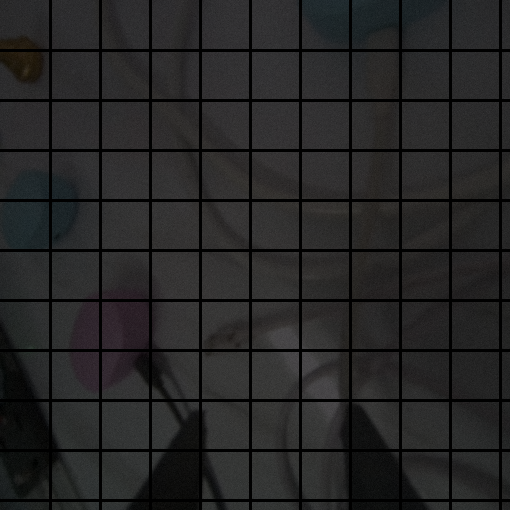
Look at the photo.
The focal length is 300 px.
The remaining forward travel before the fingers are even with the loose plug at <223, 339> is 5.9 cm.
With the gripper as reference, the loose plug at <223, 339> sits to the left.
